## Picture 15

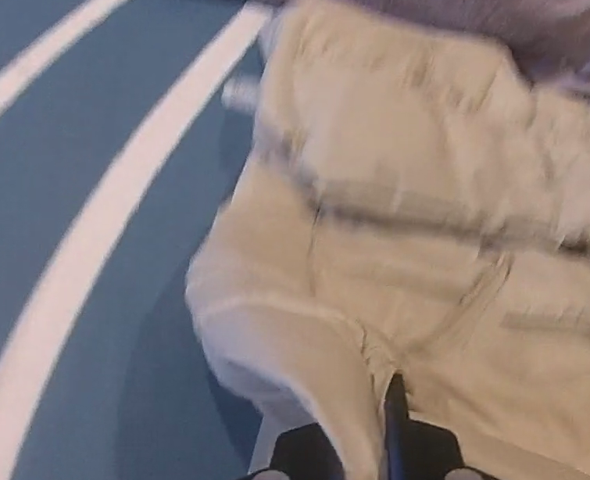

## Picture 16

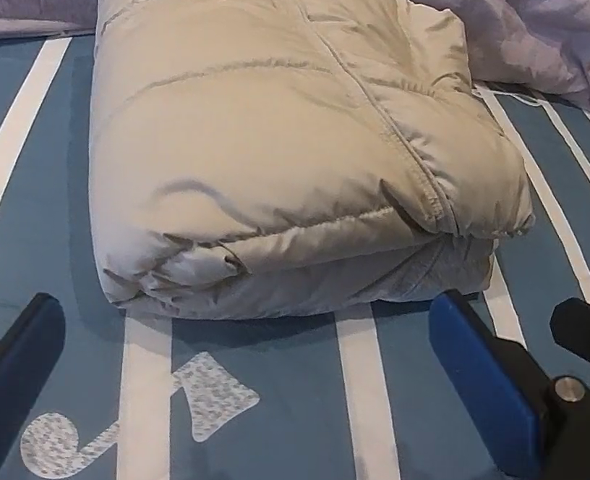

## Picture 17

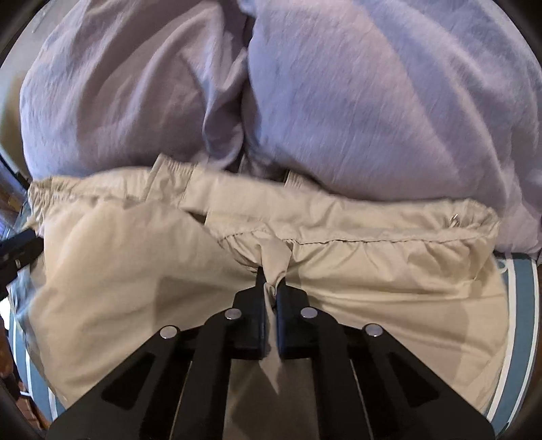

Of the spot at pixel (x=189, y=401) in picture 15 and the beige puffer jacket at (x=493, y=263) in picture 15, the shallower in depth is the spot at pixel (x=189, y=401) in picture 15.
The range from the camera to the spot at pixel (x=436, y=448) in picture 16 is 0.254 metres.
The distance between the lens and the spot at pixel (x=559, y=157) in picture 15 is 0.331 metres.
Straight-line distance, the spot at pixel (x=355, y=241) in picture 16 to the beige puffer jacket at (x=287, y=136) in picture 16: 0.060 metres.
